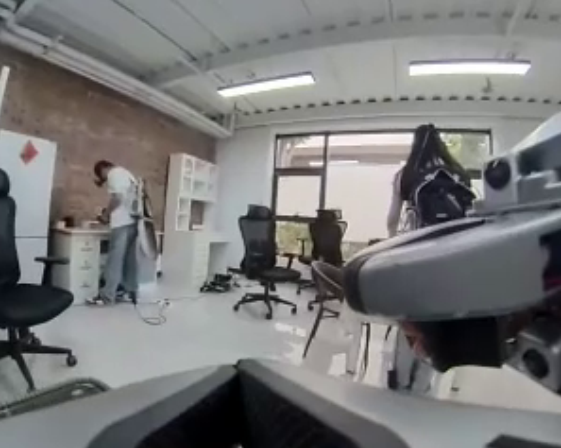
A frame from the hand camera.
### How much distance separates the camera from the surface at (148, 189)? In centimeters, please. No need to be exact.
about 344cm

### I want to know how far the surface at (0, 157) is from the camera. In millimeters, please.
about 1398mm

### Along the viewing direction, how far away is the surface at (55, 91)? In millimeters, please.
about 2123mm

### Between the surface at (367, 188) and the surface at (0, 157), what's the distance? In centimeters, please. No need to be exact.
about 423cm

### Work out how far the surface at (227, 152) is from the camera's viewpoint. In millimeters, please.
about 4622mm

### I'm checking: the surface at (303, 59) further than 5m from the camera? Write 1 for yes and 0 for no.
0

